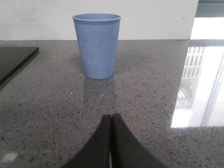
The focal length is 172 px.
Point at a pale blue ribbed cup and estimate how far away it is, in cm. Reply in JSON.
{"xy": [96, 45], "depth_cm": 28.1}
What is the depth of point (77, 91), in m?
0.283
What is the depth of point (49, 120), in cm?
22.1
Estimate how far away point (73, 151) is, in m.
0.181
